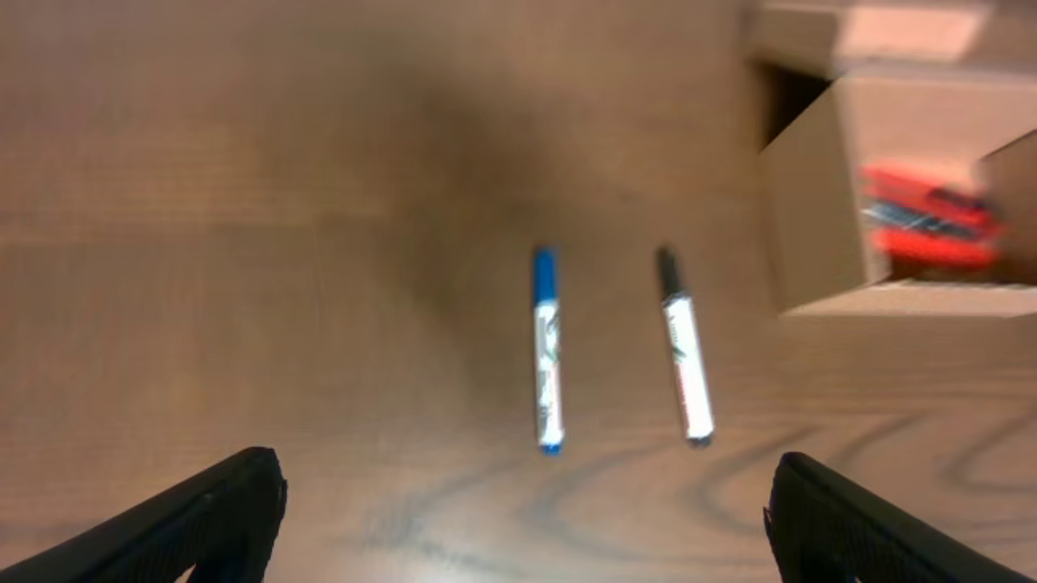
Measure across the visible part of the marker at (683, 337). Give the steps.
Real size: about 14.3 cm
Edges: (667, 249), (703, 446)
Size in the image = sqrt((703 - 667)^2 + (446 - 249)^2) = 200 px
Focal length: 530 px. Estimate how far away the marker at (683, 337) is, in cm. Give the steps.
Depth = focal length * real size / size in the image = 530 * 14.3 / 200 = 37.9 cm
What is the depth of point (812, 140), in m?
0.350
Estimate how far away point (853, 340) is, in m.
0.388
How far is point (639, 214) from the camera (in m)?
0.398
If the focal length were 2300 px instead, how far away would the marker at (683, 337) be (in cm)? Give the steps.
Depth = focal length * real size / size in the image = 2300 * 14.3 / 200 = 164.4 cm
